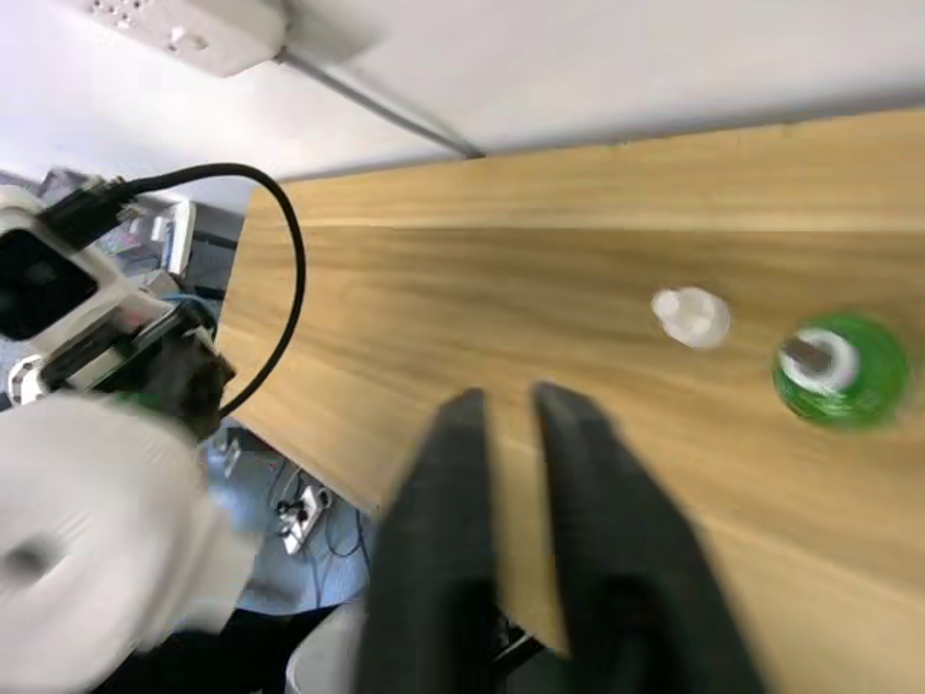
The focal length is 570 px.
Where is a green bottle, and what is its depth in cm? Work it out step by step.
Pixel: (843, 369)
Endpoints: (842, 313), (842, 427)
Span in the image = 427 - 313 = 114 px
Actual span: about 4.8 cm
Distance = focal length * actual span / span in the image = 570 * 4.8 / 114 = 24.0 cm
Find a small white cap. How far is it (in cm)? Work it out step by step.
Pixel: (695, 317)
Endpoints: (659, 318), (730, 318)
Span in the image = 730 - 659 = 71 px
Actual span: about 3.4 cm
Distance = focal length * actual span / span in the image = 570 * 3.4 / 71 = 27.3 cm
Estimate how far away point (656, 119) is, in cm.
38.1
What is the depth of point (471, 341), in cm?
40.7
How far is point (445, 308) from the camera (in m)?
0.435
